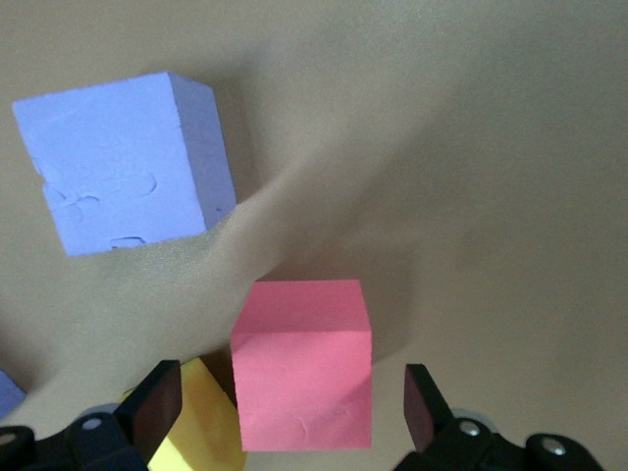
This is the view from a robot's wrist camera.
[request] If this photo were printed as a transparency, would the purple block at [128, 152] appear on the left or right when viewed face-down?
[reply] right
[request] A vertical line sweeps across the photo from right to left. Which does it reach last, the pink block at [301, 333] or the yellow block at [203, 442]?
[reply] the yellow block
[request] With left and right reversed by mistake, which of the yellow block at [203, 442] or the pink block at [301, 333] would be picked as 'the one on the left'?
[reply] the pink block
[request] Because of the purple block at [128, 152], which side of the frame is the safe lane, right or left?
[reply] right
